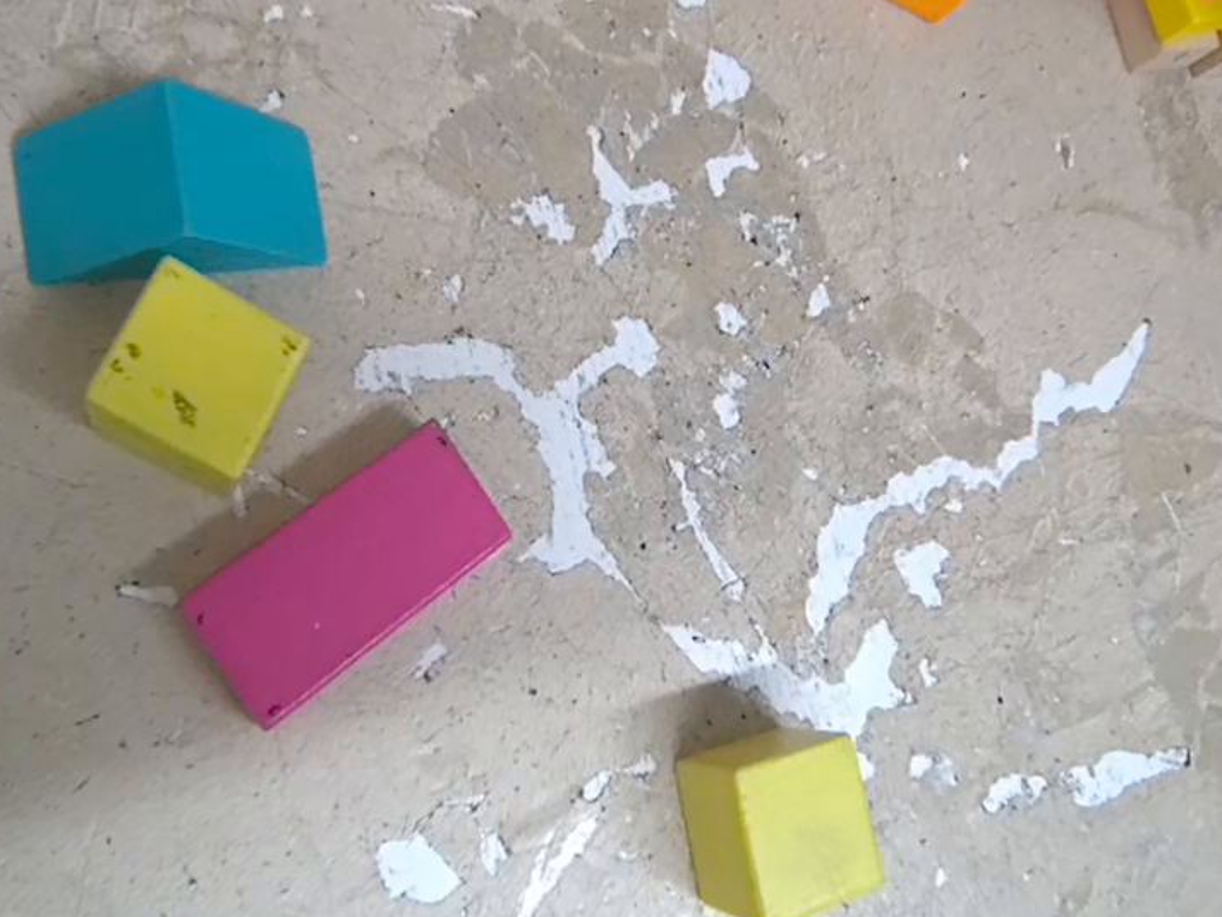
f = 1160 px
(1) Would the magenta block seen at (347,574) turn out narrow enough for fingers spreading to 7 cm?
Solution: Yes.
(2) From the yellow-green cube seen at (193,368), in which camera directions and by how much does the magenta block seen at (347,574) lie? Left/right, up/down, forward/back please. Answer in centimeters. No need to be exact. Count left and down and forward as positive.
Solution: [-2, 4, 2]
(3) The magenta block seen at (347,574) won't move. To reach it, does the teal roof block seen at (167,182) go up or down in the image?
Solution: down
